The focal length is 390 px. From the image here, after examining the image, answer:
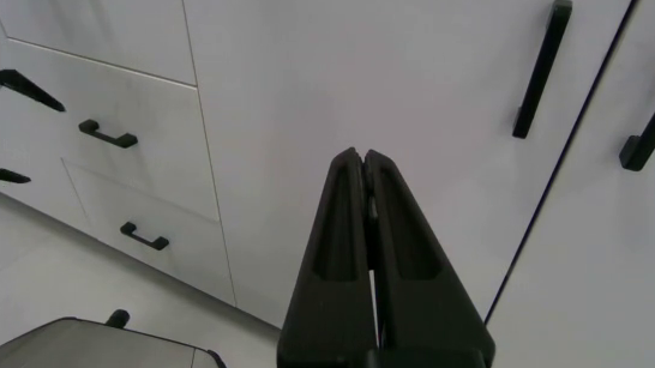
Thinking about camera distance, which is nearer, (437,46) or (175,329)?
(437,46)

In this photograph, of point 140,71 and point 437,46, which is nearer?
point 437,46

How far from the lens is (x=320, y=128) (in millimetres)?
409

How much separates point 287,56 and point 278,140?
0.329ft

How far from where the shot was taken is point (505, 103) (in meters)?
0.301

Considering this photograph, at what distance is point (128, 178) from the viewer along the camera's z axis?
64.2 centimetres

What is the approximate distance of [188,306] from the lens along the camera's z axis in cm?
82.1

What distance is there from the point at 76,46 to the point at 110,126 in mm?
118

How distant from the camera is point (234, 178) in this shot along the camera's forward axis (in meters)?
0.515

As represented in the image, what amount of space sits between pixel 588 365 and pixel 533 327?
0.067m

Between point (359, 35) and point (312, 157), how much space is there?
0.485ft

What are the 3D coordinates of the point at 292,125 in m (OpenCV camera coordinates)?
(-0.037, -0.063, 0.423)

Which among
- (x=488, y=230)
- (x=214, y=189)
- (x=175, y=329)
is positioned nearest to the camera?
(x=488, y=230)

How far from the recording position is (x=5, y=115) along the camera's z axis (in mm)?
737

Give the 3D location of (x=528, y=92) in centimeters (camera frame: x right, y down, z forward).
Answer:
(14.0, -6.3, 26.5)

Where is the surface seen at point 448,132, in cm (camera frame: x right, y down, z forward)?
(10.7, -4.5, 34.2)

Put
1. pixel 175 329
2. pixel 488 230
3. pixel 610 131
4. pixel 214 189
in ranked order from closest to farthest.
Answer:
pixel 610 131 < pixel 488 230 < pixel 214 189 < pixel 175 329

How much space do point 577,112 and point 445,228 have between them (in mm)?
168

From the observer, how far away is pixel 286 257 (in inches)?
22.04

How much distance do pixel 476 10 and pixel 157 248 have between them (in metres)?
0.630

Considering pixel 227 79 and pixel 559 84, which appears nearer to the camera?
pixel 559 84

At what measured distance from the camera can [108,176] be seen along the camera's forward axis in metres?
0.675

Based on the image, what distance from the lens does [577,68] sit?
0.265m
